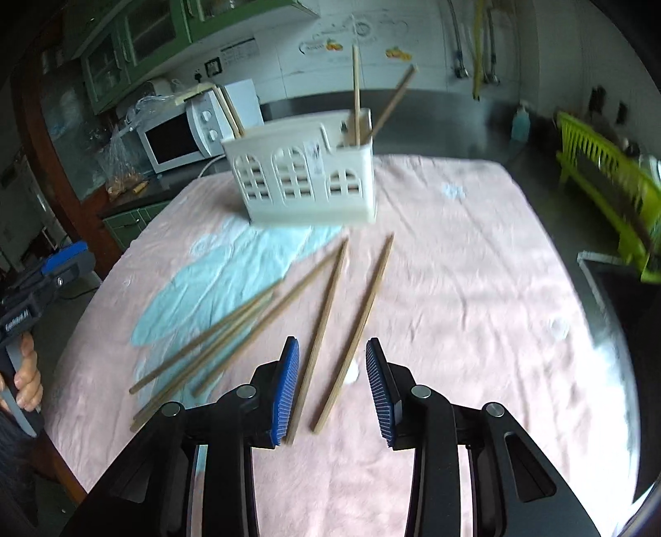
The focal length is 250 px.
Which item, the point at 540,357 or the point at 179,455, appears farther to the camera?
the point at 540,357

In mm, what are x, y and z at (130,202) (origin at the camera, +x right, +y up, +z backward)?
(-799, 317, -755)

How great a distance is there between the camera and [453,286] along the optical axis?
0.802ft

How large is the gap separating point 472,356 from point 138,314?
1.358ft

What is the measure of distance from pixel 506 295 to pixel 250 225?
365 mm

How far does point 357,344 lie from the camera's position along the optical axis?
220 millimetres

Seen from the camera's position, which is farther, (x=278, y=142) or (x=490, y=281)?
(x=278, y=142)

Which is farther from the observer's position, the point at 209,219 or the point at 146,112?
the point at 146,112

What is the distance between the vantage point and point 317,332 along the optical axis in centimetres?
23.7

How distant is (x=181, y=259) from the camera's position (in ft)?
1.160

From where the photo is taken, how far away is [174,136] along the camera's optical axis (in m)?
0.699

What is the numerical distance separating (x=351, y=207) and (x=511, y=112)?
972 mm

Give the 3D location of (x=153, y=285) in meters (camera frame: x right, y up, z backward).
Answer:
(-0.273, -0.006, -0.326)

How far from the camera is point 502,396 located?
0.161 meters

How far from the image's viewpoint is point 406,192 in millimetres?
378

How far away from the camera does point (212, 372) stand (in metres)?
0.221

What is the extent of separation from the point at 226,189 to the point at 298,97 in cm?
66.2

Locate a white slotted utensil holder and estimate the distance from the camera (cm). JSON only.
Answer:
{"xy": [305, 177], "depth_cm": 29.5}
